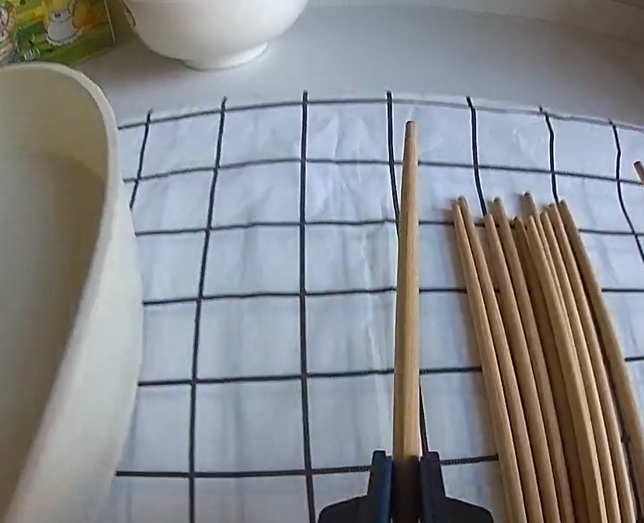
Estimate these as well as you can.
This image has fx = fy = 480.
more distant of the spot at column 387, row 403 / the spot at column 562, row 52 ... the spot at column 562, row 52
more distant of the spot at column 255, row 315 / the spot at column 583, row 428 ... the spot at column 255, row 315
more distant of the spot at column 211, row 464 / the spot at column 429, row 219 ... the spot at column 429, row 219
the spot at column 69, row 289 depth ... 19.0 centimetres
